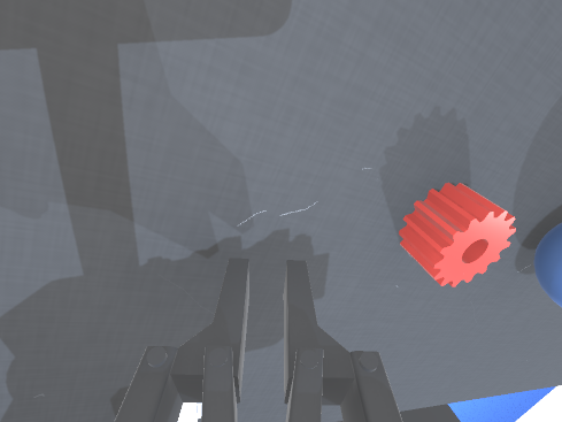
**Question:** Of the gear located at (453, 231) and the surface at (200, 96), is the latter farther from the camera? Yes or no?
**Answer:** No.

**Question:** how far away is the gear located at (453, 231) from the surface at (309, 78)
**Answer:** 78 millimetres.

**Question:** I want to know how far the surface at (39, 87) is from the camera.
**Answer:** 77 millimetres.

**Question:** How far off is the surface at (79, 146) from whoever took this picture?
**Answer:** 86 millimetres.

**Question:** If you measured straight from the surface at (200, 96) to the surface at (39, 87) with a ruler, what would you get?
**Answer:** 37 millimetres.

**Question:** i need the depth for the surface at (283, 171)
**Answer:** 111 millimetres.

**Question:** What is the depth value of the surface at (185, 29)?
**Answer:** 80 millimetres.

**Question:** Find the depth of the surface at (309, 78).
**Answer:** 97 millimetres.

